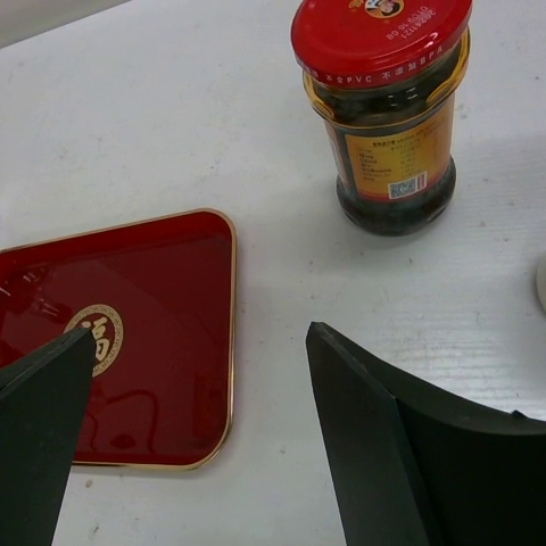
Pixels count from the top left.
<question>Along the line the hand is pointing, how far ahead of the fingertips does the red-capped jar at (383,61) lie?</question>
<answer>Close to 0.077 m.</answer>
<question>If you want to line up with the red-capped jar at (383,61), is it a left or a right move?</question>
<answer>The answer is right.</answer>
